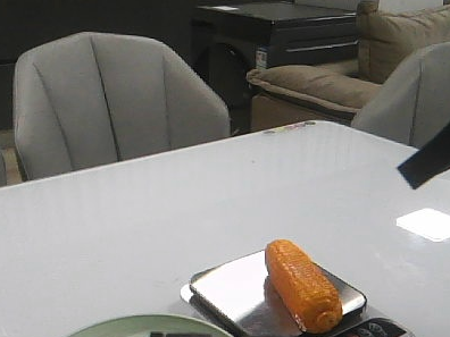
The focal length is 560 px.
1. Reply with right or left: which side of the corn is the scale at pixel 233,293 on in the image?
Options: right | left
left
2. Hey, can you tell me if the corn is narrower than 0.03 metres?
Options: No | Yes
No
